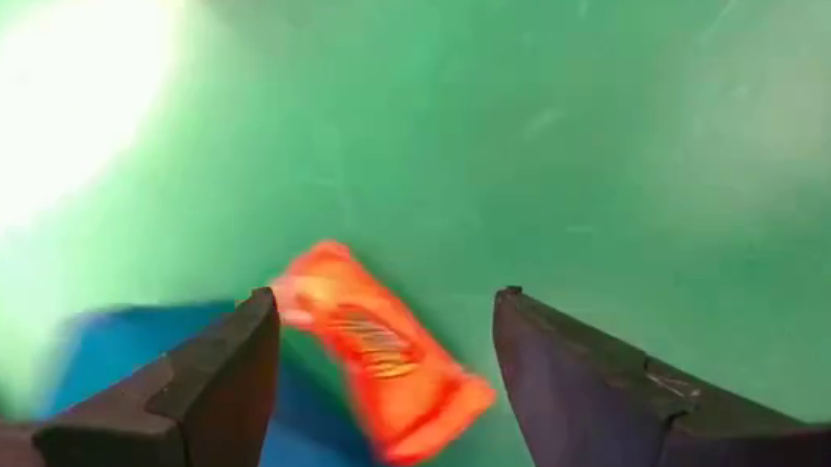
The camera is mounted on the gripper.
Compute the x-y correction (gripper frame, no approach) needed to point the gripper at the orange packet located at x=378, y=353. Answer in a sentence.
You'd move 3 millimeters right and 48 millimeters down.
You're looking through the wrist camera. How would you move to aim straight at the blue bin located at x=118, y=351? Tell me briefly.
86 millimeters left and 45 millimeters down, roughly.
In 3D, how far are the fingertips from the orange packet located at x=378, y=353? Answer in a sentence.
The gap is 73 millimeters.
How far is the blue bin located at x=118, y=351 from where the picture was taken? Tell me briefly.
Estimated at 174 millimeters.
